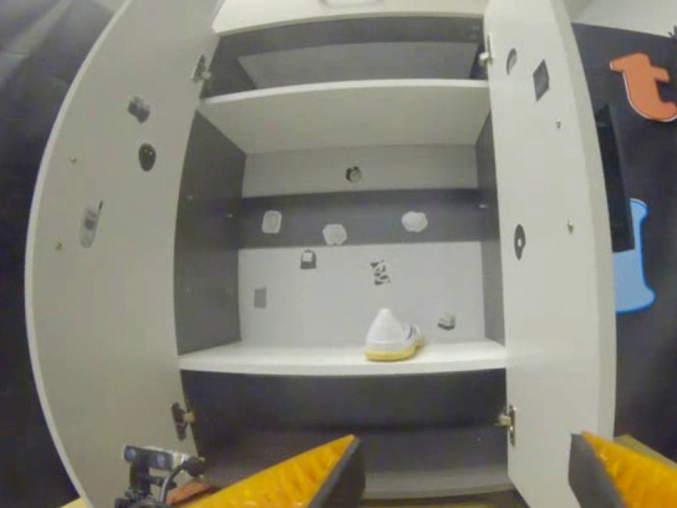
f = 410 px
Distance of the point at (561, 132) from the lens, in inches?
10.0
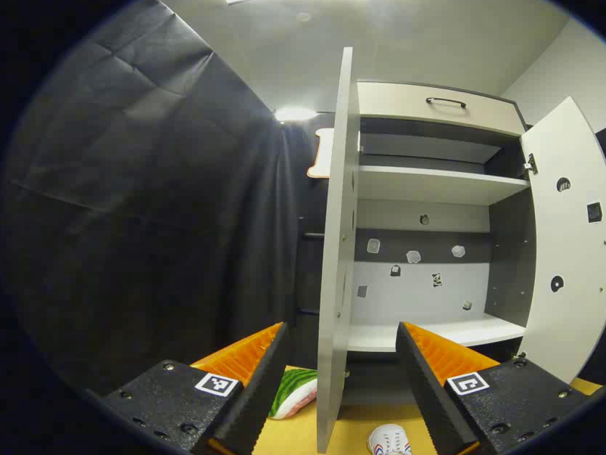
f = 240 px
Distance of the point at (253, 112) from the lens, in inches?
35.3
